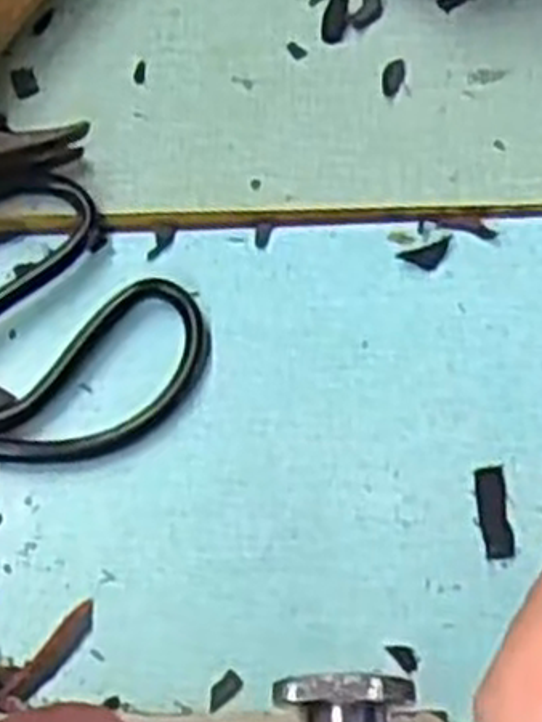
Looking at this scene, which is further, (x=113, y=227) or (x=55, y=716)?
(x=113, y=227)

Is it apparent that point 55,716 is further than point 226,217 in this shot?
No

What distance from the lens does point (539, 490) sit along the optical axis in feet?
1.493

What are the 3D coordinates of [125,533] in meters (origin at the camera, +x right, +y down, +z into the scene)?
(-0.055, 0.065, 0.447)

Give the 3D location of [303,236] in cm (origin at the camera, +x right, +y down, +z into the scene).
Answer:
(1.3, -5.1, 48.8)

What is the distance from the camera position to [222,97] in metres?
0.504

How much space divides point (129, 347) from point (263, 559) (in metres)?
0.099

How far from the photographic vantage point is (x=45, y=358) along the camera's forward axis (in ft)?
1.535

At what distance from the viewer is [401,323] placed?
48.0 cm

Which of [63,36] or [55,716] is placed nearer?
[55,716]

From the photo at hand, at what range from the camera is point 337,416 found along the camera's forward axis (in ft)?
1.529

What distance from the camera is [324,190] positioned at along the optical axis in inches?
19.27

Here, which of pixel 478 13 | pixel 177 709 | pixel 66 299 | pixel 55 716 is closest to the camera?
pixel 55 716

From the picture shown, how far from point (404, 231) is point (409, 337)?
0.045 meters

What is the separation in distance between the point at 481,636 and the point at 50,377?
0.187m

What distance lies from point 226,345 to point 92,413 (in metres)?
0.060

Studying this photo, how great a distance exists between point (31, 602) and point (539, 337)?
0.221m

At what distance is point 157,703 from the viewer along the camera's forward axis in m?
0.428

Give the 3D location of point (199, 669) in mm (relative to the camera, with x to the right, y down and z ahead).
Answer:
(-26, 112, 432)

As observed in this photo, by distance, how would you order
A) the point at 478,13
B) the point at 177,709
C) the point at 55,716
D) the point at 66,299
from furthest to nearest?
the point at 478,13 → the point at 66,299 → the point at 177,709 → the point at 55,716

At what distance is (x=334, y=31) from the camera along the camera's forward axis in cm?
51.6

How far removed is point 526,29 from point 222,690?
0.306m

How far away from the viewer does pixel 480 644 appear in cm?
43.5
